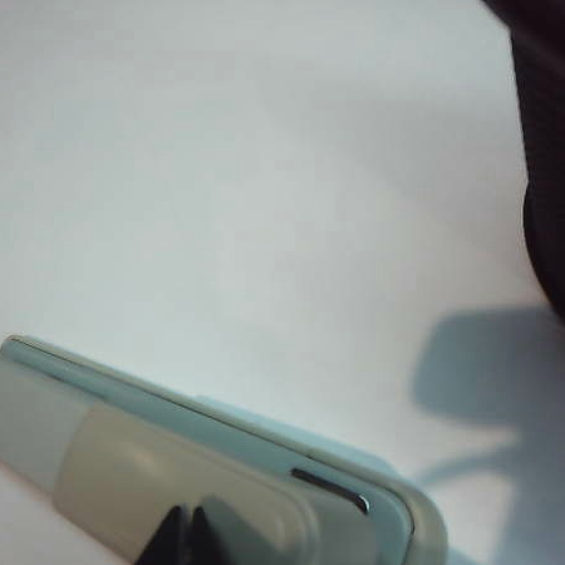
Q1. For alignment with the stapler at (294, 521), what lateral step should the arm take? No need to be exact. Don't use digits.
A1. Two centimetres right

